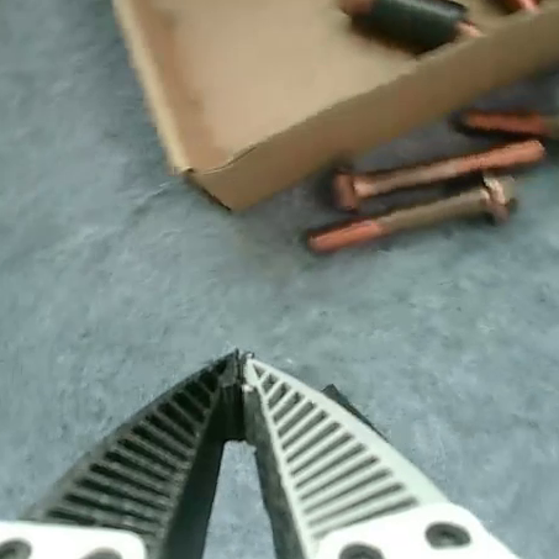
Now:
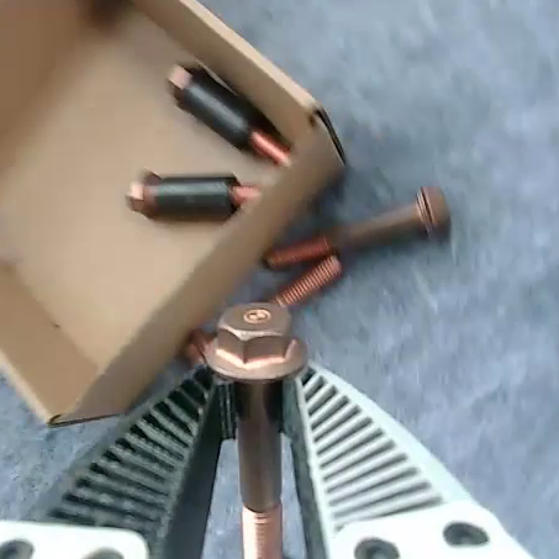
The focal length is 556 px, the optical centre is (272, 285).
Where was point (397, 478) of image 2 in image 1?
on the gripper
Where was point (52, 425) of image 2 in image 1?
[183, 179]
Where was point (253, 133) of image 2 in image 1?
out of view
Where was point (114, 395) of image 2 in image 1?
[242, 182]
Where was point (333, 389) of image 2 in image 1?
on the gripper
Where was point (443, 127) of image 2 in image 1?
out of view
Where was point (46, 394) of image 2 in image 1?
[182, 146]
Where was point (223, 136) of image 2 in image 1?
out of view
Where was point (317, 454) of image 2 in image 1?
on the gripper
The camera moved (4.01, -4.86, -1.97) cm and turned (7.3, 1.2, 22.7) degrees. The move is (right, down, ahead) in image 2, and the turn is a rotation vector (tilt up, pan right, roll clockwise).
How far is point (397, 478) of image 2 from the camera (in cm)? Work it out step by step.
In image 1: it moves with the camera, so can't triangulate
Depth by eye ≈ 8.5 cm
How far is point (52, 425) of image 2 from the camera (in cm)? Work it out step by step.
In image 1: (183, 179)
Lens distortion: small
Without the rotation = (183, 179) rotated by (-7.3, -1.2, -22.7) degrees = (152, 293)
Parallax in y = 293 − 425 = -132 px
Pixels from centre = 293 − 285 = 8 px
Depth = (focal length × move down − pixels from centre × move ahead) ÷ parallax = (556 × (-4.86) − 8 × (-1.97)) ÷ (-132) = (-2702.16 − (-15.76)) ÷ (-132) = -2686.4 ÷ (-132) = 20.4 cm
